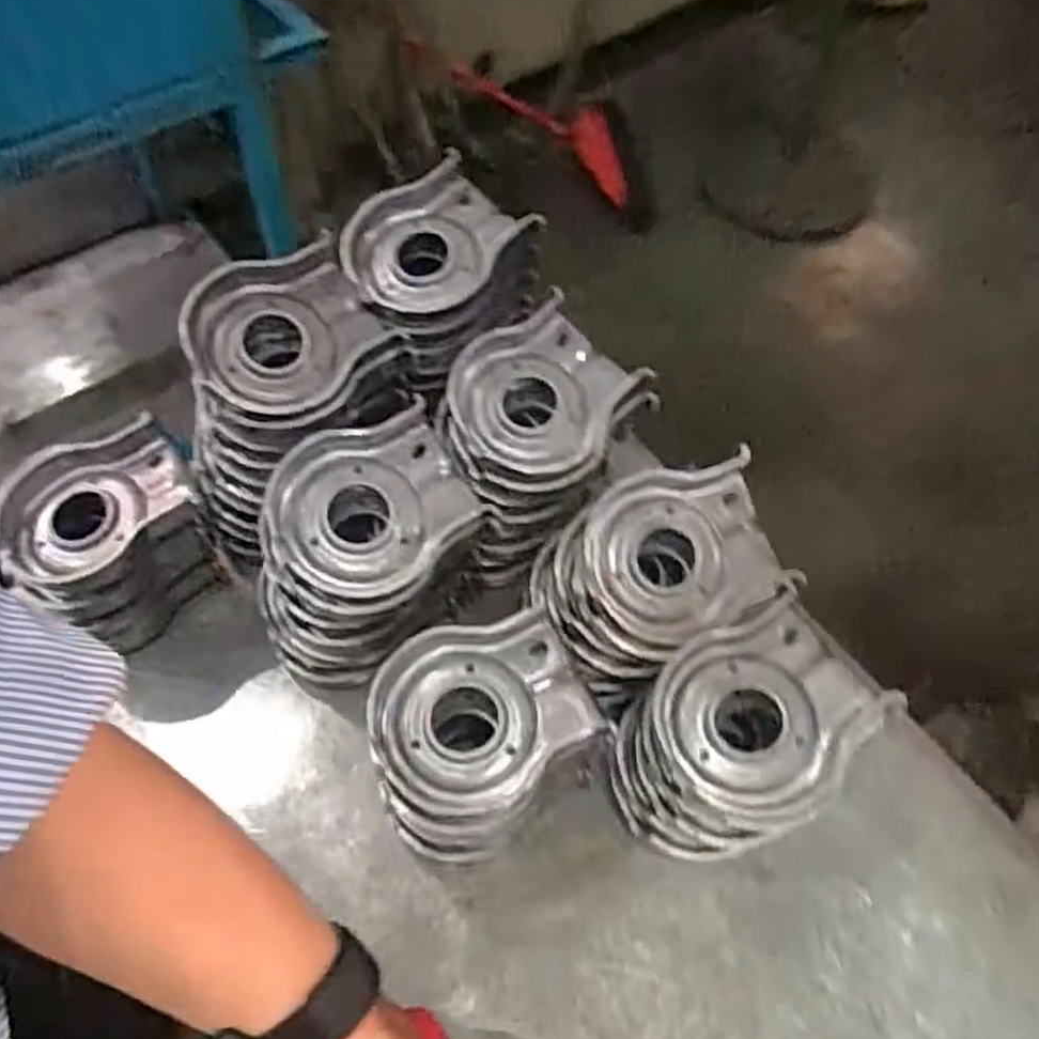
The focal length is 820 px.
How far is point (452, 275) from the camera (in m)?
0.553
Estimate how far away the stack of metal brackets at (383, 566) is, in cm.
54.8
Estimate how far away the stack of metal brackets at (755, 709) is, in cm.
49.7
